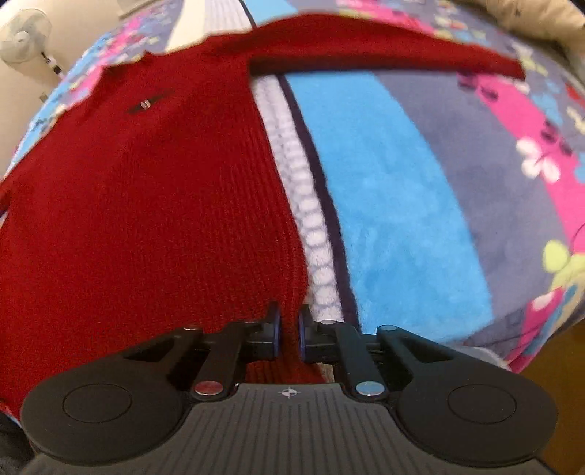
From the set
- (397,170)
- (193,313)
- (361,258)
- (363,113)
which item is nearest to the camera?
(193,313)

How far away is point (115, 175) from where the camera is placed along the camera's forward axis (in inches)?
9.41

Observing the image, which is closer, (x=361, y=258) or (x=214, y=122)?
(x=361, y=258)

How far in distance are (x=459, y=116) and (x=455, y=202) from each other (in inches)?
4.59

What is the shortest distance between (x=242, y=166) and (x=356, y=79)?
0.577 feet

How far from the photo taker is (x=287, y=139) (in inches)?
9.13

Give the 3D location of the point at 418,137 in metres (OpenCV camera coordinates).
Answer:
(0.117, -0.098, 0.216)

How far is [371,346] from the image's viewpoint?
8.6cm

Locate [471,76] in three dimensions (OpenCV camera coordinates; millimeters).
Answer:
(246, -227, 254)

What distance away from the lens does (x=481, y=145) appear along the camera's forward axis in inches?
8.05

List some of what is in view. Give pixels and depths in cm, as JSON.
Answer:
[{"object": "patterned blanket", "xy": [402, 190], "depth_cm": 19.7}]

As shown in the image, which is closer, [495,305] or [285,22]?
[495,305]

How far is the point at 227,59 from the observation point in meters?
0.294

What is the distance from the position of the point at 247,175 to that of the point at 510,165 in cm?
24.8

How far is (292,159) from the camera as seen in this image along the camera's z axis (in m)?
0.221

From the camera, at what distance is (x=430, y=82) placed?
0.250 meters

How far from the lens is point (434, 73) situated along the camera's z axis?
0.259 metres

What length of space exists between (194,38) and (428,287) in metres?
0.613
